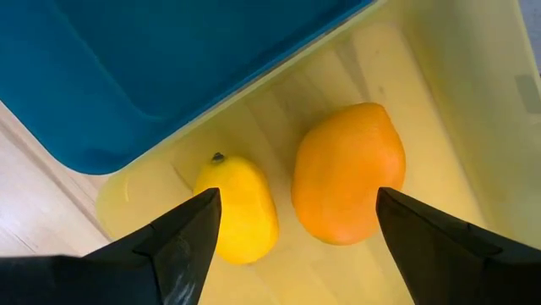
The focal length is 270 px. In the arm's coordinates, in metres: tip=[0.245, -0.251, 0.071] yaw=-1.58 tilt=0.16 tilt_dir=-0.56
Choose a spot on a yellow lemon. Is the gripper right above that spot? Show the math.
Yellow lemon: at (237, 206)
Going straight down, the gripper lands at: (292, 183)
Offset right in the picture: about -0.028 m
Offset up in the picture: about -0.015 m
Picture right, in the arm's axes = (cos(yaw), sin(yaw)) = (cos(-1.58), sin(-1.58)) = (-0.009, -1.000)
Picture up, in the arm's axes = (-sin(yaw), cos(yaw)) = (1.000, -0.009)
Move = offset right * picture right + offset up * picture up = -0.028 * (-0.009, -1.000) + (-0.015) * (1.000, -0.009) = (-0.015, 0.028) m
New position = tip + move = (0.245, -0.251) + (-0.015, 0.028) = (0.230, -0.223) m
Distance to move = sqrt((-0.015)^2 + 0.028^2) = 0.032 m
Lined up (within 0.02 m)? 0.032 >= 0.02, so no
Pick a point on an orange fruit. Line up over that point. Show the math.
Orange fruit: at (347, 172)
Going straight down, the gripper lands at: (292, 183)
Offset right in the picture: about 0.023 m
Offset up in the picture: about 0.007 m
Picture right, in the arm's axes = (cos(yaw), sin(yaw)) = (cos(-1.58), sin(-1.58)) = (-0.009, -1.000)
Picture up, in the arm's axes = (-sin(yaw), cos(yaw)) = (1.000, -0.009)
Move = offset right * picture right + offset up * picture up = 0.023 * (-0.009, -1.000) + 0.007 * (1.000, -0.009) = (0.007, -0.023) m
New position = tip + move = (0.245, -0.251) + (0.007, -0.023) = (0.252, -0.274) m
Distance to move = sqrt(0.007^2 + (-0.023)^2) = 0.024 m
Already lined up (within 0.02 m)? 0.024 >= 0.02, so no
